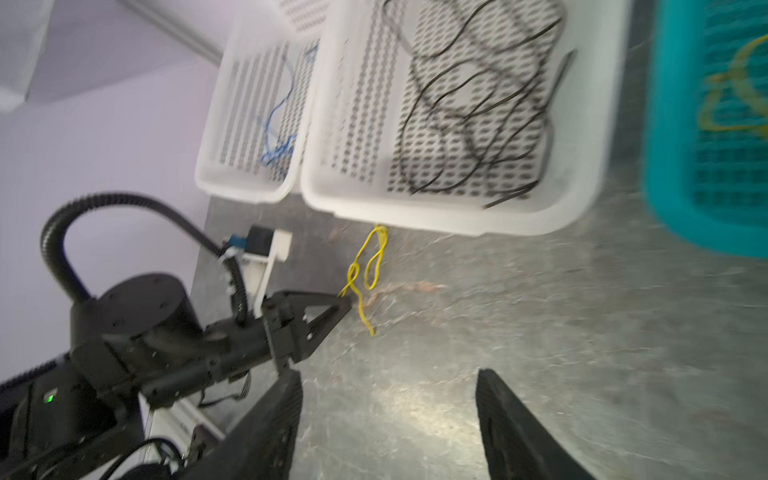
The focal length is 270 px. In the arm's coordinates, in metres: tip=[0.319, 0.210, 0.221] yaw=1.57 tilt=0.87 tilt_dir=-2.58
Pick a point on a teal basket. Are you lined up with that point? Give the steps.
Teal basket: pixel (702, 37)
Going straight down, the gripper lands at: (498, 328)
Offset right in the image ≈ 0.139 m
Offset up in the image ≈ 0.155 m
Image right, in the arm's axes = (cos(yaw), sin(yaw)) = (cos(1.57), sin(1.57)) = (0.001, 1.000)
Image up, in the arm's axes = (-sin(yaw), cos(yaw)) = (-1.000, 0.001)
Move = offset right × image right + offset up × image up = 0.139 × (0.001, 1.000) + 0.155 × (-1.000, 0.001) = (-0.155, 0.139) m
Goal = tip + move = (0.319, 0.210) + (-0.155, 0.139) = (0.164, 0.349) m
Length of the move = √((-0.155)² + 0.139²) = 0.208 m
Lined up (within 0.02 m)? 0.208 ≥ 0.02, so no
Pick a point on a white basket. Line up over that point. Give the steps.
White basket: pixel (353, 185)
Going straight down, the gripper lands at: (498, 328)
Offset right in the image ≈ -0.142 m
Offset up in the image ≈ 0.154 m
Image right, in the arm's axes = (cos(yaw), sin(yaw)) = (cos(1.57), sin(1.57)) = (0.001, 1.000)
Image up, in the arm's axes = (-sin(yaw), cos(yaw)) = (-1.000, 0.001)
Move = offset right × image right + offset up × image up = -0.142 × (0.001, 1.000) + 0.154 × (-1.000, 0.001) = (-0.154, -0.142) m
Goal = tip + move = (0.319, 0.210) + (-0.154, -0.142) = (0.165, 0.068) m
Length of the move = √((-0.154)² + (-0.142)²) = 0.209 m
Lined up to begin with (within 0.02 m)? 0.209 ≥ 0.02, so no
